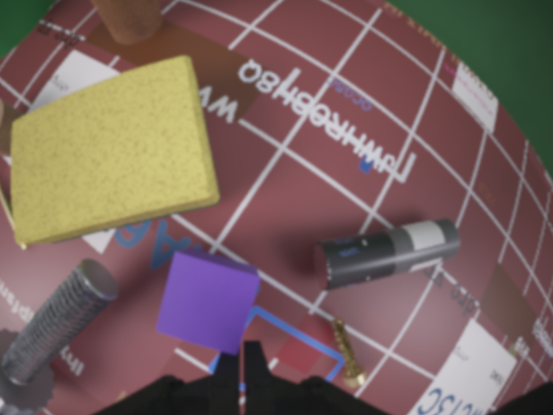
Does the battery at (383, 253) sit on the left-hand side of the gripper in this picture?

no

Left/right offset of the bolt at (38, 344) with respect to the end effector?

0.084 meters left

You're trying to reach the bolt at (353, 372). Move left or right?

right

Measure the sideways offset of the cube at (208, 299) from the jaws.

0.011 meters left

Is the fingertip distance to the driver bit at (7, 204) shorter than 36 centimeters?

yes

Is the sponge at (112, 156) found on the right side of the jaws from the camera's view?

no

